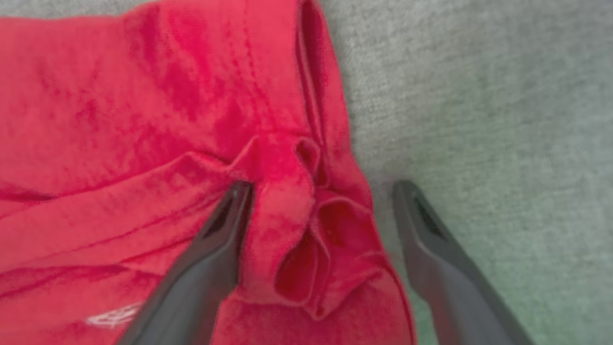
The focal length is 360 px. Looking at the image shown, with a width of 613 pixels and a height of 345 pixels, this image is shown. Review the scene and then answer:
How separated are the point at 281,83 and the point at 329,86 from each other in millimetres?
12

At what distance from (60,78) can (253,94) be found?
0.054m

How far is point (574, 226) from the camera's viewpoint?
84 mm

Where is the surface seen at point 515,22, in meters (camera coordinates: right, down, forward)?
(0.048, -0.035, 0.079)

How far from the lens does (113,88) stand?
0.095 meters

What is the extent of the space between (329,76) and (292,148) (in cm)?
2.0

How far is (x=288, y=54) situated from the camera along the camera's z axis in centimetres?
8.4

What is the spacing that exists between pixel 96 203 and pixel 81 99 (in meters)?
0.029

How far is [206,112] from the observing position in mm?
94

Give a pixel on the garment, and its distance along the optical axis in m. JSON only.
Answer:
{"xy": [73, 153], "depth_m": 0.099}

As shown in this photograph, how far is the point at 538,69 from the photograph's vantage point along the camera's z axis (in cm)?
7.9

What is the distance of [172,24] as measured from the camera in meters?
0.090

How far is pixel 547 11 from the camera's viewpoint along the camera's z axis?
0.253 feet

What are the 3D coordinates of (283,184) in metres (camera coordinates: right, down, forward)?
(-0.006, 0.003, 0.092)

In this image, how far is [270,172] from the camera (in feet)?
0.310
